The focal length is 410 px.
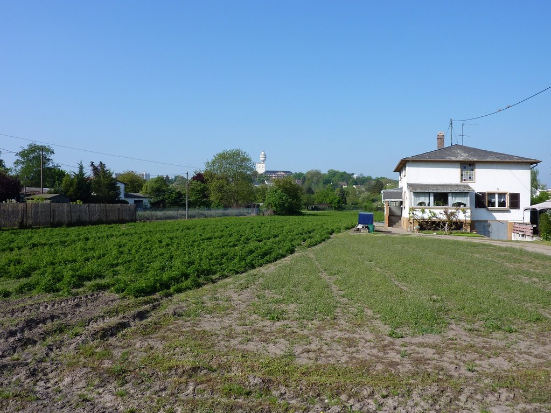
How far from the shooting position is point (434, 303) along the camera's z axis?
9.25 m

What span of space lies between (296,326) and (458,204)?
29.1m

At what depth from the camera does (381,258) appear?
16.5 m

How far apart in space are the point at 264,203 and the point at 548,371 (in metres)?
68.5

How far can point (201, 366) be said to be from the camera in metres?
5.79

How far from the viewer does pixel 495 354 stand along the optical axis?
6279 millimetres

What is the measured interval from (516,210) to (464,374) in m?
33.1

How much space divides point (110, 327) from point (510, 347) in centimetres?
679

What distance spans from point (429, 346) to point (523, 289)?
5.54 m

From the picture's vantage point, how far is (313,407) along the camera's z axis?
4722 millimetres

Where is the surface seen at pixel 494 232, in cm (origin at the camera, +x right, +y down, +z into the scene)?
(1790, 216, 3379)

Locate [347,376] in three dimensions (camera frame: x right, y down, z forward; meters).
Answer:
(0.96, 2.26, 5.48)

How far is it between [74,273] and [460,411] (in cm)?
1063

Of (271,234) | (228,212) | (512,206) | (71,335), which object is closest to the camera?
(71,335)

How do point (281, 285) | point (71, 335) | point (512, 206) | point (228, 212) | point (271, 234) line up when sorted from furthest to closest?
point (228, 212) > point (512, 206) > point (271, 234) > point (281, 285) > point (71, 335)

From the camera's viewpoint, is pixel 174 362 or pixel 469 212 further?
pixel 469 212

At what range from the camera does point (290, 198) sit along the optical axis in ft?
236

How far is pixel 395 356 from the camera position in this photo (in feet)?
20.4

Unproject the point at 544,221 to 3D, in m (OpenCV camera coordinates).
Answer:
(17.29, 0.94, 26.62)

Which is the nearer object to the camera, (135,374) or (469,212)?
(135,374)

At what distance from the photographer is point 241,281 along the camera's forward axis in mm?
12304

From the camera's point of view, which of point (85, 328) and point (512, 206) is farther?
point (512, 206)

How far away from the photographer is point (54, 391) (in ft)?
16.9
